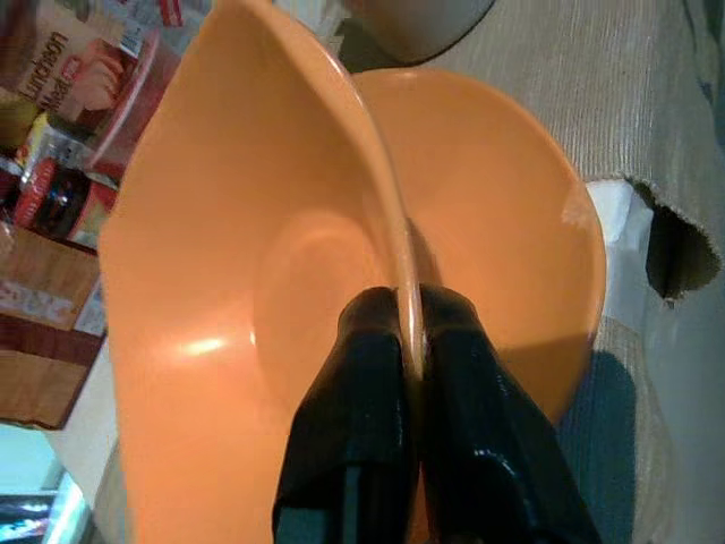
The 3D distance between pixel (x=267, y=252) and pixel (x=527, y=230) comes to 4.2 in.
The distance from pixel (x=646, y=493) to pixel (x=185, y=291) is 7.8 in.
Of pixel (x=646, y=493) and pixel (x=193, y=413), the camera is farther from pixel (x=193, y=413).
The distance of pixel (x=193, y=413) from pixel (x=108, y=484) is about 7.4 in.
Between pixel (x=185, y=291) and pixel (x=527, y=230), the one lying at greater depth is pixel (x=185, y=291).
